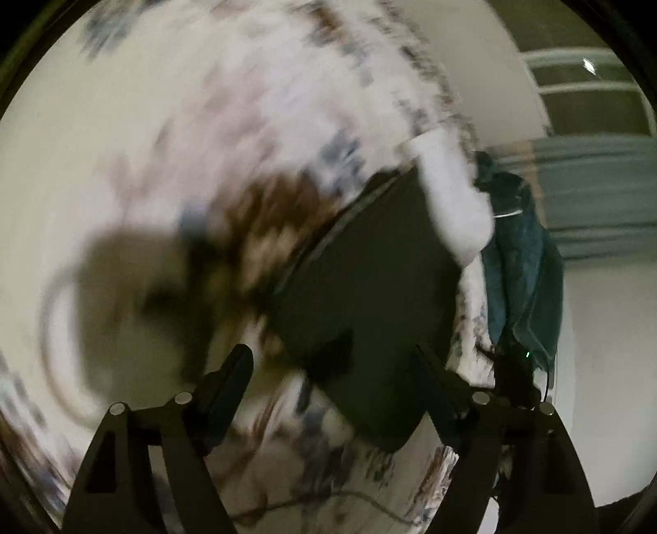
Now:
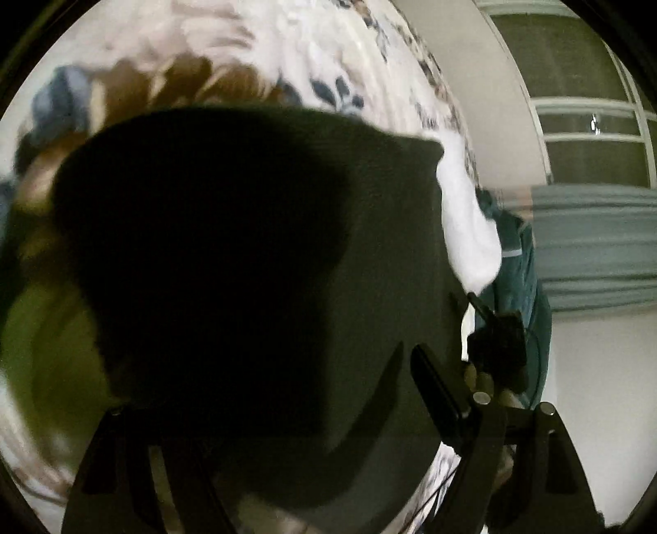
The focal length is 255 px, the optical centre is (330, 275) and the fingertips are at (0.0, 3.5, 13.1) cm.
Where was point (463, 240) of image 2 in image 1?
[451, 223]
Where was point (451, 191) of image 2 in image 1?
[435, 187]
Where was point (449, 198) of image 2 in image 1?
[434, 194]
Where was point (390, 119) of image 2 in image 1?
[380, 141]
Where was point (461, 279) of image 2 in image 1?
[453, 256]
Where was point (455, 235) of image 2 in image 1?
[442, 222]
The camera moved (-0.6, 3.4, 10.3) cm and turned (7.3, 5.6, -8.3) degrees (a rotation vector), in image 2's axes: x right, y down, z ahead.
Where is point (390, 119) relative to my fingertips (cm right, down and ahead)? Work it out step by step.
In image 1: (380, 141)
Lens distortion: too large to triangulate
Estimated depth: about 22.5 cm
Right of the camera: about 6.3 cm
Down from the camera: about -16.3 cm
From the fingertips = (right, down, depth) - fingertips = (6.3, -16.3, 22.5) - (0.0, 3.5, 13.1) = (6.3, -19.8, 9.4) cm
Would closing now pinch that exact spot? no
